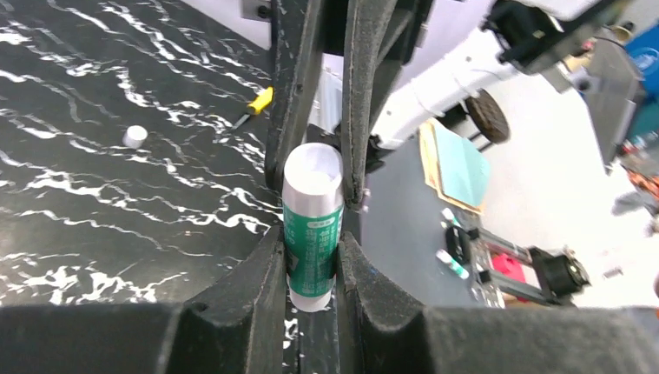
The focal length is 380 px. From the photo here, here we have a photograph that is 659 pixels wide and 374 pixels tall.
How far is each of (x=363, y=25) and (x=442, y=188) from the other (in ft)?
2.815

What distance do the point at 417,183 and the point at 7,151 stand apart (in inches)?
28.82

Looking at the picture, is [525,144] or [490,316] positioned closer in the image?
[490,316]

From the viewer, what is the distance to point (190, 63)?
1.898 feet

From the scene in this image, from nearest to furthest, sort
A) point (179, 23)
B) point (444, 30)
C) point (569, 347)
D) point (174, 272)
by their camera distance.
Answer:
point (569, 347) → point (174, 272) → point (179, 23) → point (444, 30)

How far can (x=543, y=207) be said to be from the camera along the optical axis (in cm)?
204.5

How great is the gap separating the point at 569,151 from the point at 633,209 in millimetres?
402

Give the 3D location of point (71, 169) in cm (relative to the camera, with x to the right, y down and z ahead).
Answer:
(-27.8, -1.9, 39.2)

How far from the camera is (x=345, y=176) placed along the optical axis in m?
0.113

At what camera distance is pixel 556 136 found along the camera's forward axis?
204.7 centimetres

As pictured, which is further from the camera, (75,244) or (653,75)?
(653,75)

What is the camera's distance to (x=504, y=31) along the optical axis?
0.431 metres

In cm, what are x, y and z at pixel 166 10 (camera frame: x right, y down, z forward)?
(-26.4, -28.5, 59.4)

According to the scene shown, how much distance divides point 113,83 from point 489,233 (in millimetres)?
868

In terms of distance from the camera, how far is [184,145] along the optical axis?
0.501m

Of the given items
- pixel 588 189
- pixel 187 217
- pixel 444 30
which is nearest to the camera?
pixel 187 217

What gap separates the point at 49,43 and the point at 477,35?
1.696 feet

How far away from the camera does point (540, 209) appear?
2.047m

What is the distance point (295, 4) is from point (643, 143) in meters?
2.828

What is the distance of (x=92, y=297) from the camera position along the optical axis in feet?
1.158

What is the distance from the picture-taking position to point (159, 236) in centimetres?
42.4

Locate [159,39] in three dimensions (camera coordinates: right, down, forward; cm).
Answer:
(-25.7, -22.3, 55.6)

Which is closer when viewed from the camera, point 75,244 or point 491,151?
point 75,244
